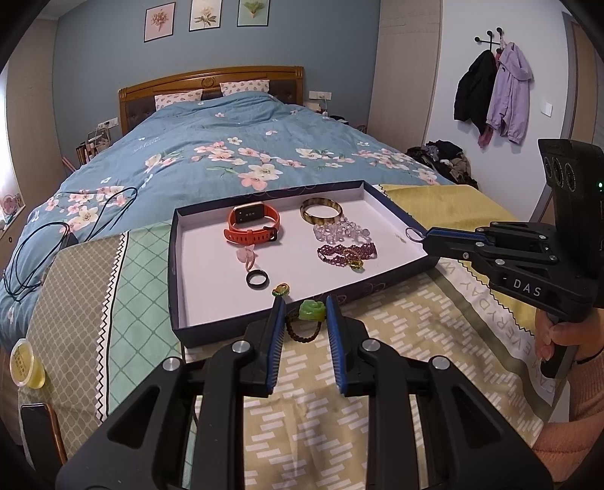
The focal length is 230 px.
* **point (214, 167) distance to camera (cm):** 55.1
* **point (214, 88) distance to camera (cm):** 162.3
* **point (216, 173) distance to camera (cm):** 52.5
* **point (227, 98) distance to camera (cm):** 156.3
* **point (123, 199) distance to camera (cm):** 56.0
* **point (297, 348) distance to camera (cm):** 17.8
